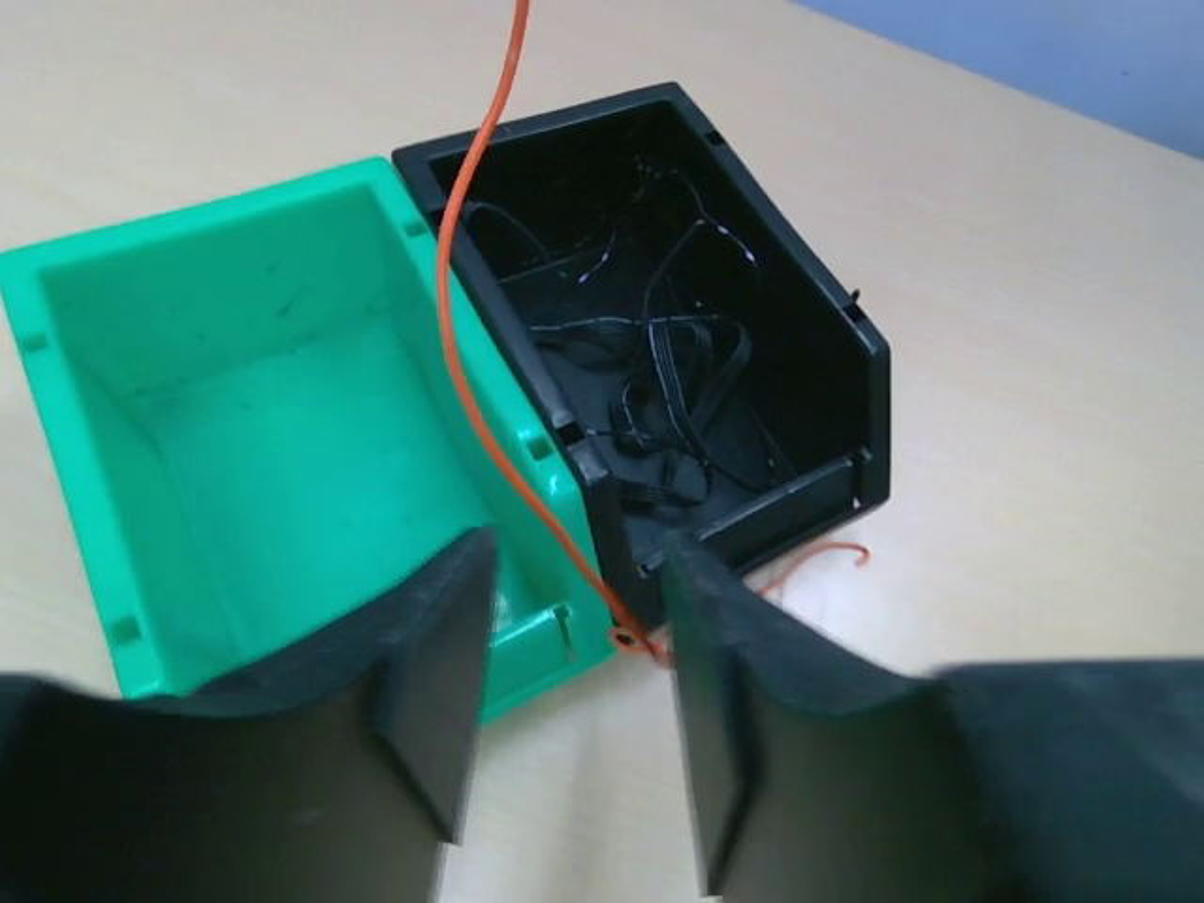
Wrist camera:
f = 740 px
> how long the glossy black bin at column 616, row 211 is in millimetres? Write numbers in words.
One hundred seventy-eight millimetres.
> What's the distance between the glossy black bin at column 616, row 211 and the green bin at column 266, row 450 in millimetres? Write numbers in words.
One hundred seventy-five millimetres.
> depth from camera for the green bin at column 266, row 450
Use millimetres. Write numbers in words.
Two hundred seventy-six millimetres.
